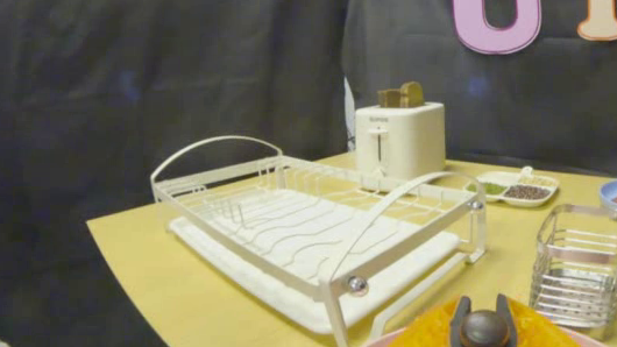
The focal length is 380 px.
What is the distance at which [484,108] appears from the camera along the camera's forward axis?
2.997 feet

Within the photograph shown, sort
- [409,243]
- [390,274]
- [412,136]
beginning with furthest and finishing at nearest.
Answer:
[412,136] > [390,274] > [409,243]

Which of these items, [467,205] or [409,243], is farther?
[467,205]

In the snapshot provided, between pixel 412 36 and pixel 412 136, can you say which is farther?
pixel 412 36

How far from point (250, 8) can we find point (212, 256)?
791mm

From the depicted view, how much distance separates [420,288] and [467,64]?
0.809m

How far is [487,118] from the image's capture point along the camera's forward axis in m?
0.915

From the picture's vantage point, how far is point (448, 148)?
3.403 feet

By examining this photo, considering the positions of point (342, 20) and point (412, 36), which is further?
point (342, 20)

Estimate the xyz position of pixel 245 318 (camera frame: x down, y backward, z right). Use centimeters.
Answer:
(16.2, -36.3, -7.9)

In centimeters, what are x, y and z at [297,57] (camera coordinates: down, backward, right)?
(-38.3, -110.0, -5.4)

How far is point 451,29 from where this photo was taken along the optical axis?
945 mm

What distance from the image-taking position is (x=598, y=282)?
0.747 ft

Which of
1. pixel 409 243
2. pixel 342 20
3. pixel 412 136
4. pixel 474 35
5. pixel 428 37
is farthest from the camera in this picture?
pixel 342 20

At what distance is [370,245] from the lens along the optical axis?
450mm

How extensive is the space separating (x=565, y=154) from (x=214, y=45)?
944mm

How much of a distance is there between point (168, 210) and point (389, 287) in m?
0.546

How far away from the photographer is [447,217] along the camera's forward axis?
36.1 centimetres

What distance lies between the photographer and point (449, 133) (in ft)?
3.356

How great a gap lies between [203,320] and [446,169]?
653 millimetres

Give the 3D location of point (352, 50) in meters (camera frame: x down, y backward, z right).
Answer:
(-0.462, -1.212, 0.121)

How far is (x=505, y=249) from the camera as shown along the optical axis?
0.417 metres

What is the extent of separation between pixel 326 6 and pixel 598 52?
0.839 m
